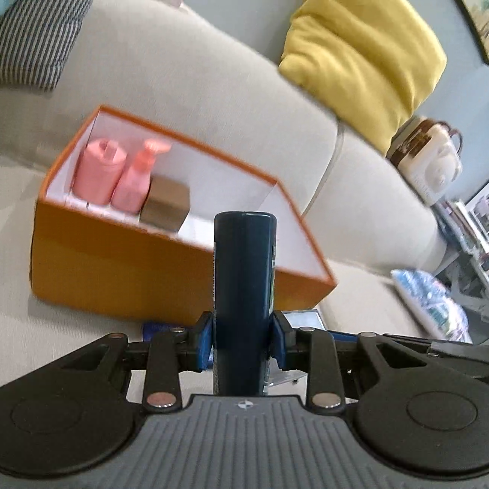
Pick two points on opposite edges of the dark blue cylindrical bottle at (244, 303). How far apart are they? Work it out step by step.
Real size: about 2.4 cm
Edge pixels: (214, 303), (271, 304)
Size in pixels = sqrt((271 - 214)^2 + (304 - 303)^2) = 57 px
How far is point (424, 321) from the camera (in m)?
0.654
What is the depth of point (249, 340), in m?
0.112
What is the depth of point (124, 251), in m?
0.186
